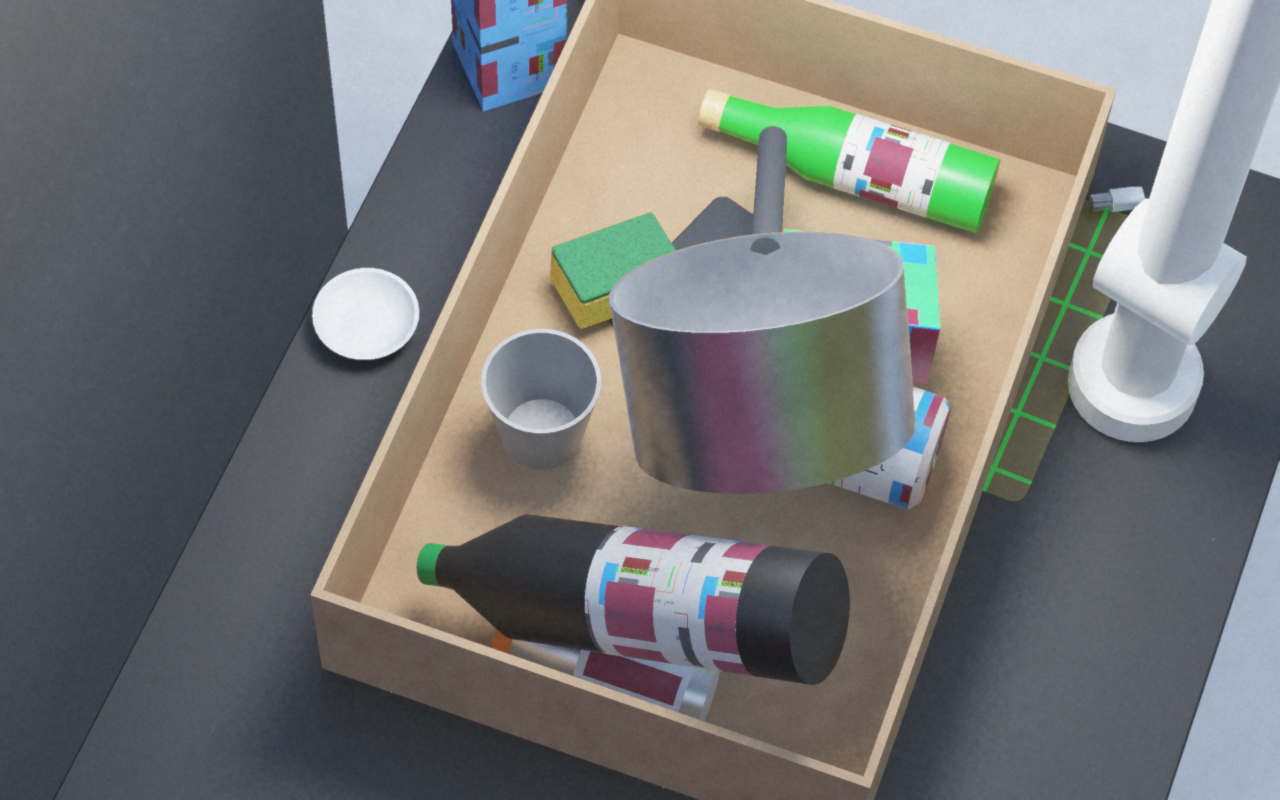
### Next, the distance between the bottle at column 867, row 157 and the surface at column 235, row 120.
1.9 ft

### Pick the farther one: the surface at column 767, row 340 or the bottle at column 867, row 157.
the bottle at column 867, row 157

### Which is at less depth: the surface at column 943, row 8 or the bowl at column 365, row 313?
the bowl at column 365, row 313

